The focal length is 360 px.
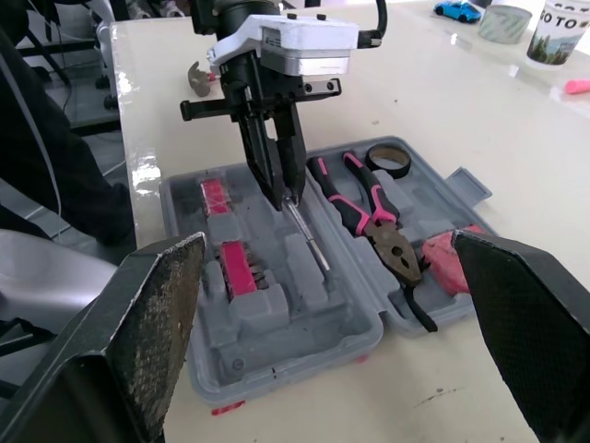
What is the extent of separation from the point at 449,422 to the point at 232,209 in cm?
21.3

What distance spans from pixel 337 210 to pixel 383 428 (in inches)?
6.40

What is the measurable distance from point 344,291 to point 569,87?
523mm

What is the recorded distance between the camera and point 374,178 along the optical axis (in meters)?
0.33

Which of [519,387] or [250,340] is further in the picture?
[250,340]

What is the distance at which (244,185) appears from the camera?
33.8cm

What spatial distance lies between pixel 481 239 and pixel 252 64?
0.625 feet

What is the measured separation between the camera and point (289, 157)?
0.27m

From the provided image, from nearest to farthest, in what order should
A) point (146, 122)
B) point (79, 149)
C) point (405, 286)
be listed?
point (405, 286)
point (146, 122)
point (79, 149)

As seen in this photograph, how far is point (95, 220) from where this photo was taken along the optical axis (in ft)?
3.16

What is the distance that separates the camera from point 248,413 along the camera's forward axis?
0.21m

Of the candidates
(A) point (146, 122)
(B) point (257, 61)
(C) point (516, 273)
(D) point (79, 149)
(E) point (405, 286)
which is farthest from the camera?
(D) point (79, 149)

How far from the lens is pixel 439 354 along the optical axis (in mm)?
236

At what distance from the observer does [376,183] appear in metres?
0.33

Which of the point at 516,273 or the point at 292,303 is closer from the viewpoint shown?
the point at 516,273

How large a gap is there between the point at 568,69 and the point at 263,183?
0.61 meters

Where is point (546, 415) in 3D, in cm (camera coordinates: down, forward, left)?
(3.6, 6.6, -4.6)

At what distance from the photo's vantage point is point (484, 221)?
0.30 m

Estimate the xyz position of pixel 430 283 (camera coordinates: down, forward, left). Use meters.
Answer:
(0.046, 0.268, -0.099)

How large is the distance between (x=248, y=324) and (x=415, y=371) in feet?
0.37

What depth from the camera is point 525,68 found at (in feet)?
1.92

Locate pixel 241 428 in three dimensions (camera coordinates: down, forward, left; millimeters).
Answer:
(118, 203, 33)

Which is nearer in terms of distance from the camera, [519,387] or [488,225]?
[519,387]
